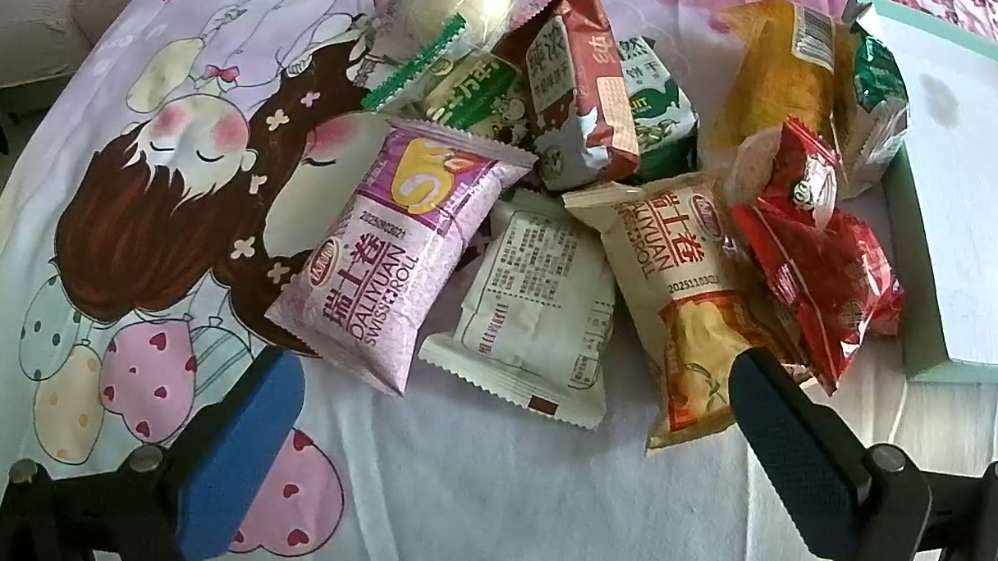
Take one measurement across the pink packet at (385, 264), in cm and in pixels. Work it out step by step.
Real span ≈ 10.2 cm
Edge pixels: (330, 361), (461, 131)
Apparent span = √((461 − 330)² + (361 − 131)²) = 265 px
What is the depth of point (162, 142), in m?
0.243
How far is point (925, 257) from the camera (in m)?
0.153
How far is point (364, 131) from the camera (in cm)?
23.9
